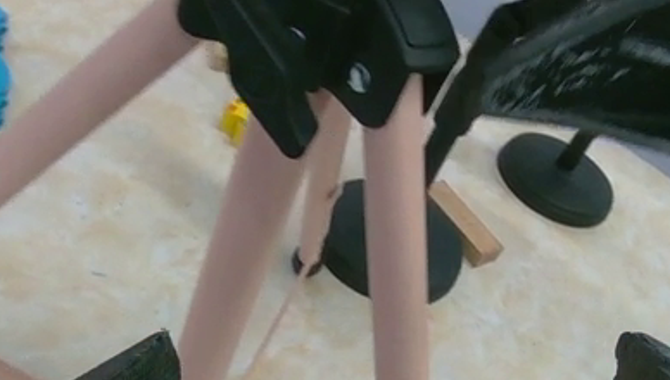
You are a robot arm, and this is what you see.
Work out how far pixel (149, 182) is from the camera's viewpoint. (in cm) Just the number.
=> 49.9
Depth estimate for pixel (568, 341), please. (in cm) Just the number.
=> 51.2
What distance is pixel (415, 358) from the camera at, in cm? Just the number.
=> 17.3
